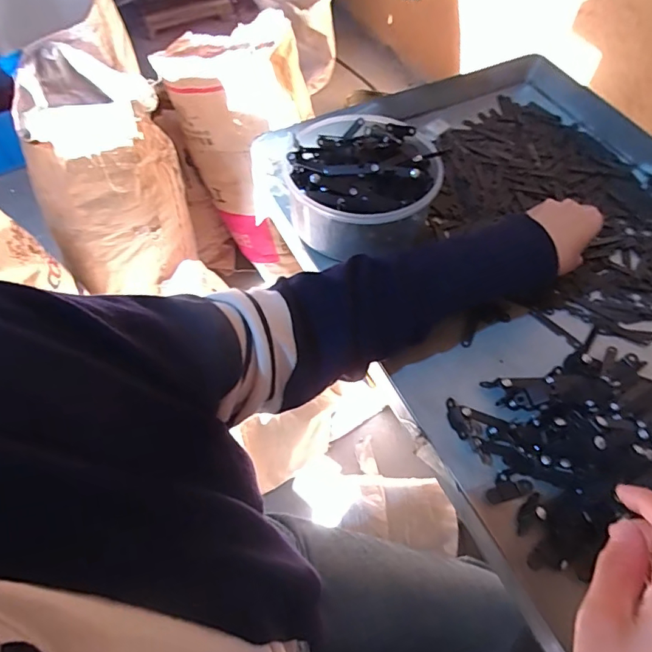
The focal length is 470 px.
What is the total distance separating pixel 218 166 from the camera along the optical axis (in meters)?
1.28

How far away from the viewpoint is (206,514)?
9.64 inches

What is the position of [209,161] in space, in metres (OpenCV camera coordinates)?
(-0.316, -0.447, 1.292)

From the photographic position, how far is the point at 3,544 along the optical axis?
0.16 m

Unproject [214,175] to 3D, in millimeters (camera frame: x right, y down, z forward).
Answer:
(-310, -417, 1322)

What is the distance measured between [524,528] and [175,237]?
3.477 ft

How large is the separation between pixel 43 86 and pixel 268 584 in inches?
50.45

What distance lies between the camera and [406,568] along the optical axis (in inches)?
22.57

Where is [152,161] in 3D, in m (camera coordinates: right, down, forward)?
(-0.381, -0.362, 1.048)

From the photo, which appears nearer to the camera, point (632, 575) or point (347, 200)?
point (632, 575)

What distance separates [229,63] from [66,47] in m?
0.38

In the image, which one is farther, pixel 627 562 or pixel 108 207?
pixel 108 207

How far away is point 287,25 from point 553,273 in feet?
3.47

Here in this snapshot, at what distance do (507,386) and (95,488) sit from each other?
0.30m

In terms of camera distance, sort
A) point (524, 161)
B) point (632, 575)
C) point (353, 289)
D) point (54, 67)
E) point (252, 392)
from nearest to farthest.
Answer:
point (632, 575) → point (252, 392) → point (353, 289) → point (524, 161) → point (54, 67)

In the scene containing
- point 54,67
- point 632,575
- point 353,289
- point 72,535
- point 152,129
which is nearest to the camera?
point 72,535

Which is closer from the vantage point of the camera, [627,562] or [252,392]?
[627,562]

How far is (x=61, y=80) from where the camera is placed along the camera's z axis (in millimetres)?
1150

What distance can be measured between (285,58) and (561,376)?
3.442 ft

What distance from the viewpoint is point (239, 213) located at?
1.34 metres

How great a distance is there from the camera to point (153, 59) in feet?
3.78

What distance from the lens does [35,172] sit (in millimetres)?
1019

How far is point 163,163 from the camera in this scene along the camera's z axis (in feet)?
3.59
